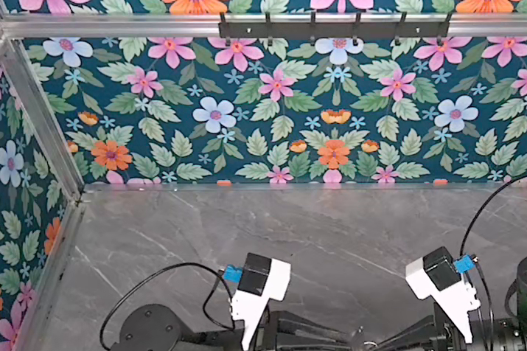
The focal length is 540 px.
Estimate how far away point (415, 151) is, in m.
1.196
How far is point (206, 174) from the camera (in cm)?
124.2
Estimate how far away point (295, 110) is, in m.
1.111
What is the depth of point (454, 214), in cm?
118.7
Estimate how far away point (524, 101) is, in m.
1.101
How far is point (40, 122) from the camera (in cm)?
109.2
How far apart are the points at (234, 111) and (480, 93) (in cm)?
50.2
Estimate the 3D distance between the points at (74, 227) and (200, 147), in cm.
32.7
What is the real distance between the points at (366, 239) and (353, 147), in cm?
20.9
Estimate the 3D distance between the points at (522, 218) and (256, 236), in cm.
58.1
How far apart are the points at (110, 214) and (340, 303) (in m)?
0.550
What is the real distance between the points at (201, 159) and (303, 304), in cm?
41.7
